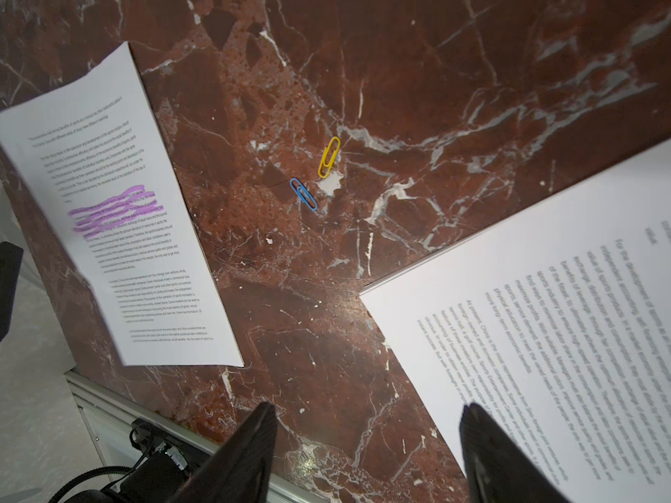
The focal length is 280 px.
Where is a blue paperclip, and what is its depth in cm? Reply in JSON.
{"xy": [301, 191], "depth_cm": 21.6}
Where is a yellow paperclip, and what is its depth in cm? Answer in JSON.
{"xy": [323, 164], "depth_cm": 20.2}
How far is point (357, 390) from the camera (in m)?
0.255
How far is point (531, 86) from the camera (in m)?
0.144
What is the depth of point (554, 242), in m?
0.159
